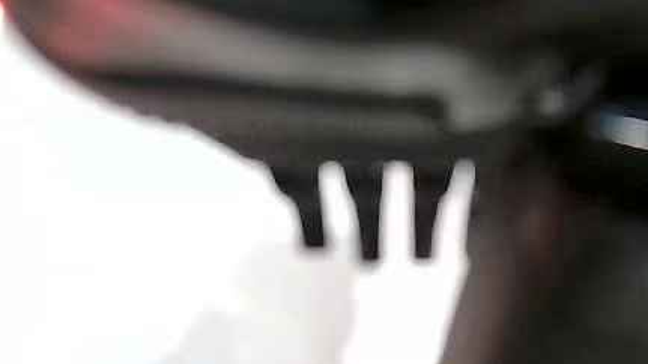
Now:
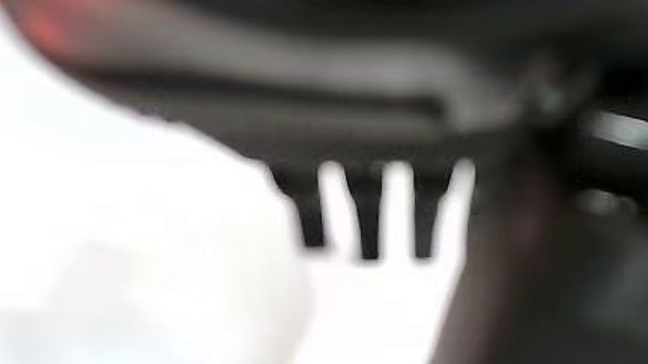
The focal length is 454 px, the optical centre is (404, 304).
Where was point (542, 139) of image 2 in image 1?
on the gripper
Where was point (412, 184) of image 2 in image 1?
on the gripper
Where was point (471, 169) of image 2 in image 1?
on the gripper
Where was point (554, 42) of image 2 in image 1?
on the gripper
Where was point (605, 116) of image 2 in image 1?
on the gripper
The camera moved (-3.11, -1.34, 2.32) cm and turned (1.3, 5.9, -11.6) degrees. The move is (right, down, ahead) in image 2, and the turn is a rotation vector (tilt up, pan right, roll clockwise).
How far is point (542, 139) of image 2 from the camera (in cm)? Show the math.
In image 1: it moves with the camera, so can't triangulate
Estimated depth ≈ 5.0 cm
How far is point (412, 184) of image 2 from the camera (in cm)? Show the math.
In image 1: it moves with the camera, so can't triangulate
Estimated depth ≈ 10.7 cm
